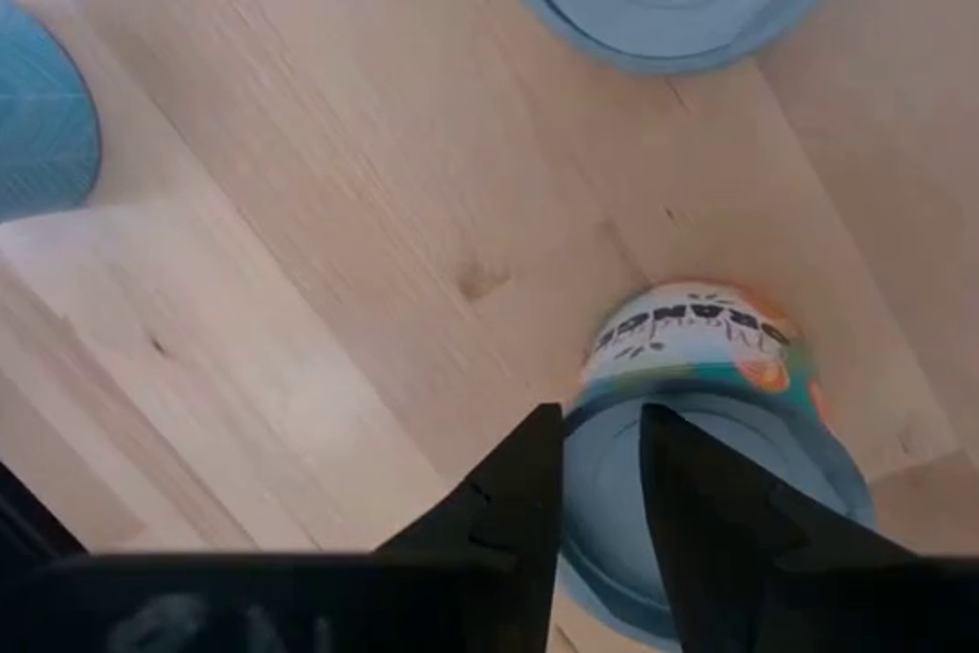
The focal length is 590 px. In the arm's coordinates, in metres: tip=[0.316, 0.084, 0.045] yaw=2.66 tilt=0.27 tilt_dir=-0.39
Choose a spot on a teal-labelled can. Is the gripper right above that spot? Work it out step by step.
Teal-labelled can: pixel (37, 126)
Spot straight below the gripper: (611, 426)
Offset right in the picture ≈ -0.164 m
Offset up in the picture ≈ 0.048 m
Picture right, in the arm's axes = (cos(yaw), sin(yaw)) = (cos(2.66), sin(2.66)) = (-0.886, 0.463)
Picture up, in the arm's axes = (-sin(yaw), cos(yaw)) = (-0.463, -0.886)
Move = offset right · picture right + offset up · picture up = -0.164 · (-0.886, 0.463) + 0.048 · (-0.463, -0.886) = (0.123, -0.118) m
Target = tip + move = (0.316, 0.084) + (0.123, -0.118) = (0.439, -0.034) m
Distance to move = √(0.123² + (-0.118)²) = 0.170 m
Lined up (within 0.02 m)? 0.170 ≥ 0.02, so no
